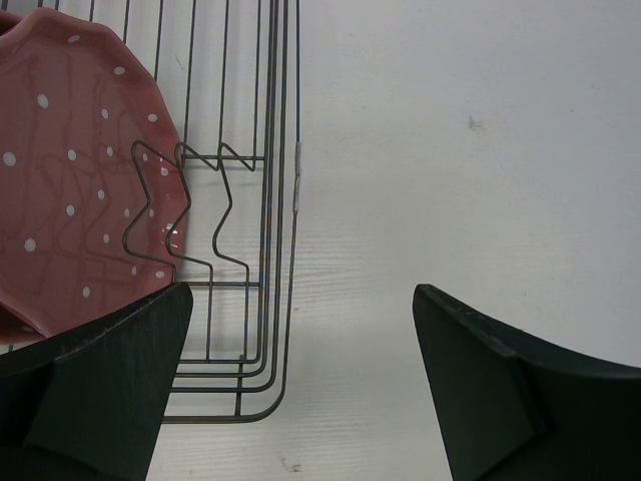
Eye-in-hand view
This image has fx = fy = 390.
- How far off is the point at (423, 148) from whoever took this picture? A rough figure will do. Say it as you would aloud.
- thirty-eight centimetres
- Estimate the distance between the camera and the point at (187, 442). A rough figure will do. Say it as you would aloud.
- thirty-two centimetres
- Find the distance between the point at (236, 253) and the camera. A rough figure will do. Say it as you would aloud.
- thirty-five centimetres
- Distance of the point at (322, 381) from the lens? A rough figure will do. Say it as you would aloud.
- thirty-three centimetres
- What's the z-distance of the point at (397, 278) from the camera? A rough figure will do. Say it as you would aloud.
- thirty-five centimetres
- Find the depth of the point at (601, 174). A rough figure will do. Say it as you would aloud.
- thirty-nine centimetres
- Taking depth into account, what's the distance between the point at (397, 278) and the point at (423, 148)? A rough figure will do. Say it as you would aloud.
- thirteen centimetres
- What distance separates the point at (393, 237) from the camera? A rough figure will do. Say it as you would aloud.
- thirty-six centimetres
